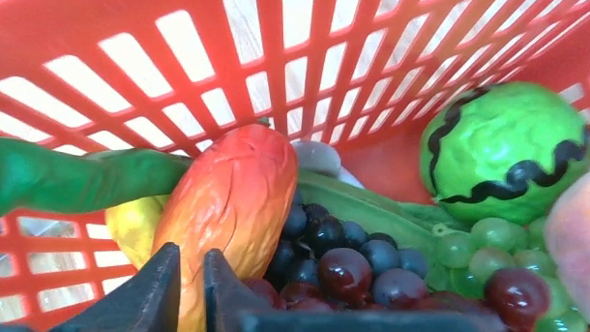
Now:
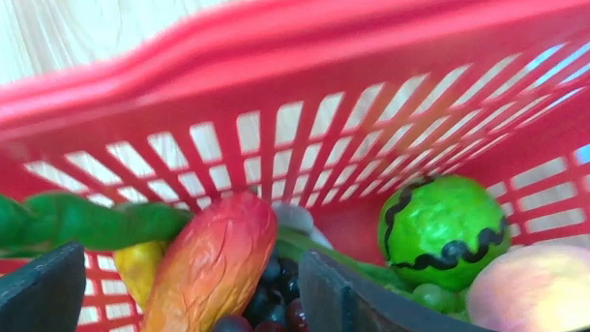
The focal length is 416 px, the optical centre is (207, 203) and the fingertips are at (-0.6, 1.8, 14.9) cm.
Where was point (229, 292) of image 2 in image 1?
[245, 250]
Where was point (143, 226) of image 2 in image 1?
[127, 179]
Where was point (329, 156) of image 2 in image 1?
[356, 65]
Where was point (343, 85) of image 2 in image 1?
out of view
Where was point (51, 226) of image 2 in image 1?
out of view
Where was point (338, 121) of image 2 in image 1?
[366, 4]
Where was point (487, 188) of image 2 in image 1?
[560, 92]
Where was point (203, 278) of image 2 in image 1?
[209, 236]
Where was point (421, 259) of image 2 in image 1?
[478, 190]
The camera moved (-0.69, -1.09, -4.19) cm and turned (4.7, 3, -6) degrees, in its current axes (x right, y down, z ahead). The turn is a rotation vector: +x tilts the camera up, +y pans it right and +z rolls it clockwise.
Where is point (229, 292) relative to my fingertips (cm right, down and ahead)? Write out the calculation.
In image 1: (245, 250)
Lens distortion: small
Without the rotation = (245, 250) rotated by (-4.7, -3, 6) degrees = (217, 287)
Shift in x = 217 - 229 = -12 px
Pixels from centre = 217 - 207 = 10 px
Depth = (focal length * move right - pixels from centre * move ahead) / shift = (416 * (-0.69) - 10 * (-4.19)) / (-12) = (-287.04 - (-41.9)) / (-12) = -245.14 / (-12) = 20.4 cm
Right of the camera = (x - centre x) * depth / focal length = (229 - 207) * 20.4 / 416 = 1.1 cm
Down from the camera = (y - centre y) * depth / focal length = (292 - 203) * 20.4 / 416 = 4.4 cm
From the fingertips = (right, down, depth) - fingertips = (1.1, 4.4, 20.4) - (-0.6, 1.8, 14.9) = (1.7, 2.6, 5.5) cm
Would the fingertips close on that exact spot? no
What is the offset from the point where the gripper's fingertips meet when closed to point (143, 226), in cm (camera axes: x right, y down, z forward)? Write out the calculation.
In image 1: (127, 179)
Lens distortion: small
Without the rotation = (127, 179) rotated by (-4.7, -3, 6) degrees = (106, 204)
Shift in x = 106 - 143 = -37 px
Pixels from centre = 106 - 207 = -101 px
Depth = (focal length * move right - pixels from centre * move ahead) / shift = (416 * (-0.69) - (-101) * (-4.19)) / (-37) = (-287.04 - 423.19) / (-37) = -710.23 / (-37) = 19.2 cm
Right of the camera = (x - centre x) * depth / focal length = (143 - 207) * 19.2 / 416 = -3.0 cm
Down from the camera = (y - centre y) * depth / focal length = (226 - 203) * 19.2 / 416 = 1.1 cm
From the fingertips = (right, down, depth) - fingertips = (-3.0, 1.1, 19.2) - (-0.6, 1.8, 14.9) = (-2.4, -0.7, 4.3) cm
Would the fingertips close on that exact spot? no
